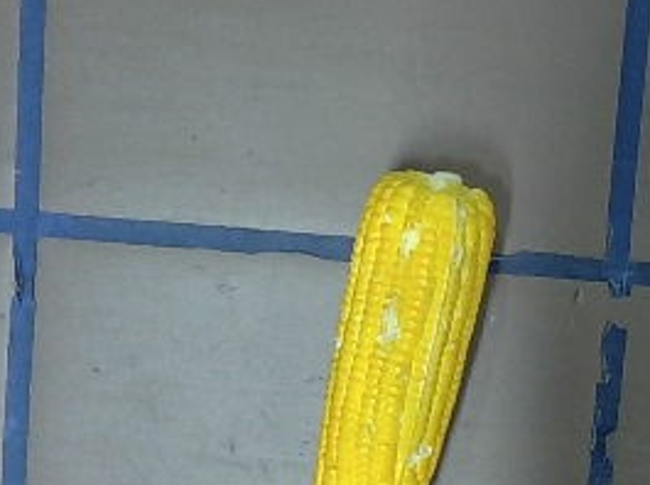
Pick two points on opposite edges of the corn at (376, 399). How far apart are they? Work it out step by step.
Actual size ≈ 4.6 cm
Edge pixels: (330, 389), (450, 416)
Size in the image = √((450 − 330)² + (416 − 389)²) = 123 px
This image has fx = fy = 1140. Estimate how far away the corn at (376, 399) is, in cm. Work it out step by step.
Distance from the camera = focal length × actual size / size in the image = 1140 × 4.6 / 123 = 42.6 cm
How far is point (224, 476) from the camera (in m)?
0.47
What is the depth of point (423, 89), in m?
0.45
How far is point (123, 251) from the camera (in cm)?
46.1
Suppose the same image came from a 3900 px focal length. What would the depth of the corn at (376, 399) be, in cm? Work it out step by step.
Distance from the camera = focal length × actual size / size in the image = 3900 × 4.6 / 123 = 145.9 cm
